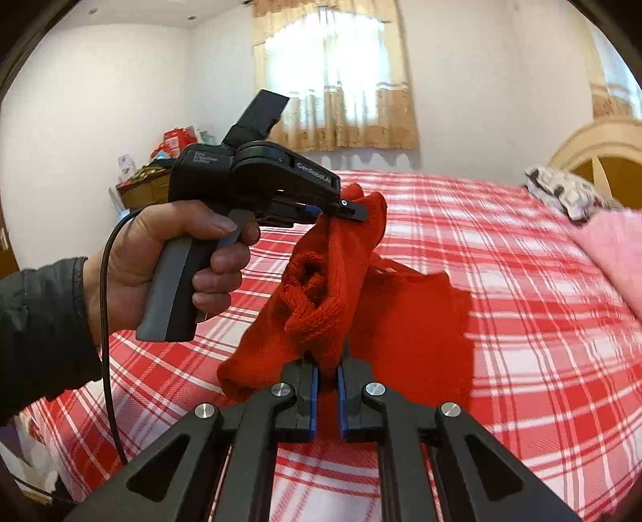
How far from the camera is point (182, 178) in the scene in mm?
127

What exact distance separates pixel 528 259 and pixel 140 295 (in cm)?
53.7

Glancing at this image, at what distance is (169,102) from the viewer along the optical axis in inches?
67.68

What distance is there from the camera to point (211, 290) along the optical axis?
149 mm

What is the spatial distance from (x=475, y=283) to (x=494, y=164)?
80.74 inches

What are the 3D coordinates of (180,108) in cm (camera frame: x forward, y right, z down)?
(187.3, -156.4, -181.5)

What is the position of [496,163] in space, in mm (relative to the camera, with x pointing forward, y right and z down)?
(1573, 1505, -962)

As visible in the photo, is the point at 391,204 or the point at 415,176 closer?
the point at 391,204

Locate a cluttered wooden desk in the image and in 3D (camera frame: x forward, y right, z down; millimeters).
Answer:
(145, 185), at (1448, -1396, -697)

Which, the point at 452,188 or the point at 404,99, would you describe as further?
the point at 404,99

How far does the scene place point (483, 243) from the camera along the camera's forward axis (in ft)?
1.291

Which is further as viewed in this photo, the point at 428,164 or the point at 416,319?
the point at 428,164

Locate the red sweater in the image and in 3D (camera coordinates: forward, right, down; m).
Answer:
[401,321], at (0.231, 0.077, 0.046)

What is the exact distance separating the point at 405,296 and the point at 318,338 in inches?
7.51

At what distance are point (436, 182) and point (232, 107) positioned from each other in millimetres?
2274

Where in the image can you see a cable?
(105, 341)

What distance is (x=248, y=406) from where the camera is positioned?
0.225 feet

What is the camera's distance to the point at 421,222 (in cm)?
49.9

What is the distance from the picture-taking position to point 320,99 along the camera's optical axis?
5.766 ft

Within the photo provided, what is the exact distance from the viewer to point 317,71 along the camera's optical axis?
161.0cm
